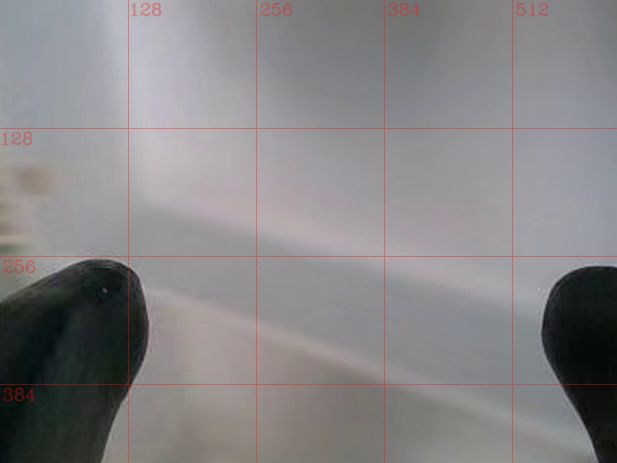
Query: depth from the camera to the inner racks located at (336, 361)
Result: 28.3 cm
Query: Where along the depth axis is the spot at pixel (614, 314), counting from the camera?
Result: 8.5 cm
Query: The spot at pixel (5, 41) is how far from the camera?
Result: 27.5 cm
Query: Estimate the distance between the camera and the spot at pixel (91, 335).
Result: 8.0 cm
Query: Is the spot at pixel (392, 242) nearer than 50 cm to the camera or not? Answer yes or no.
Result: yes
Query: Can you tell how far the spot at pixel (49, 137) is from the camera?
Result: 31.0 cm
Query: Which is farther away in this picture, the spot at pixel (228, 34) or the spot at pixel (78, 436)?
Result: the spot at pixel (228, 34)
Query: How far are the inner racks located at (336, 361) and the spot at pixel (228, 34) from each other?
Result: 14.5 cm
